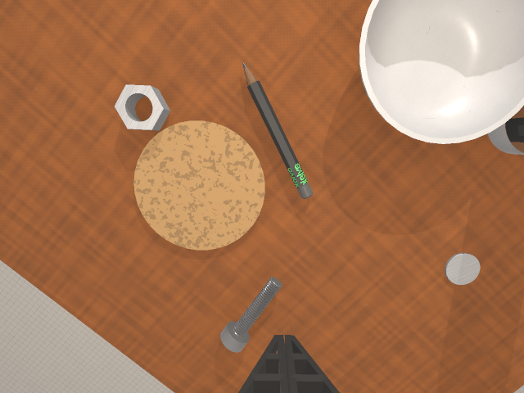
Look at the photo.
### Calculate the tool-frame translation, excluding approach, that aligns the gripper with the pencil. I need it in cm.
0.1 centimetres to the left, then 7.5 centimetres up

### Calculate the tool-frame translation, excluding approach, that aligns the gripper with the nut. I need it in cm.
9.3 centimetres to the left, then 9.3 centimetres up

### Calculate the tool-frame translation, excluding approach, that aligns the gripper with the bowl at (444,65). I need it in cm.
10.0 centimetres to the right, then 11.4 centimetres up

